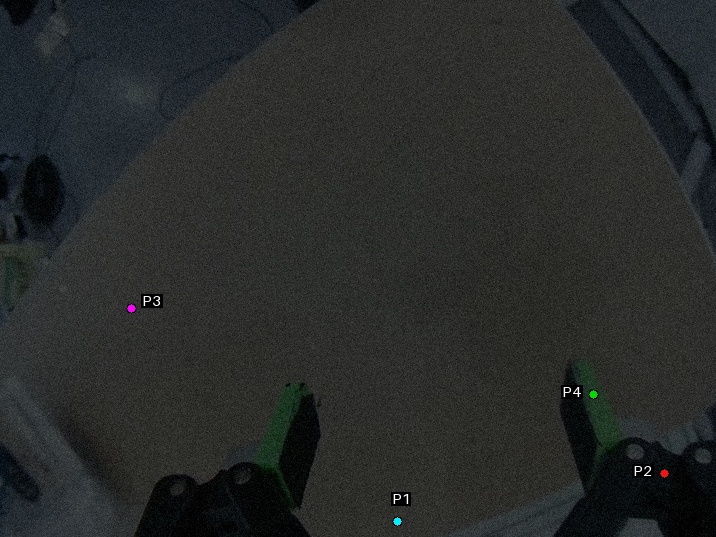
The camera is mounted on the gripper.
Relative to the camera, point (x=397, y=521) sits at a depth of 43.4cm.
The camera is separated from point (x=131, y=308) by 54.0cm.
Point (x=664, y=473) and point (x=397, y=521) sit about 42.6cm from each other.
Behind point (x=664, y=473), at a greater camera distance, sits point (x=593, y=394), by 3.0cm.
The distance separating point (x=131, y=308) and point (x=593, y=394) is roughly 57.0cm.
